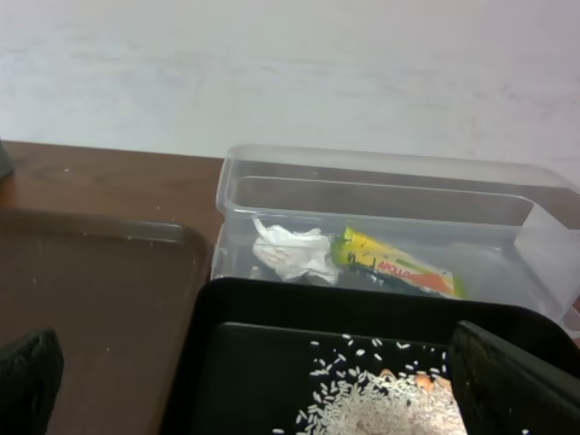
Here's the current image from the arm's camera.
Input: What distance is the black tray seen at (243,387) from the robot's fingertips?
Output: 7.7 inches from the fingertips.
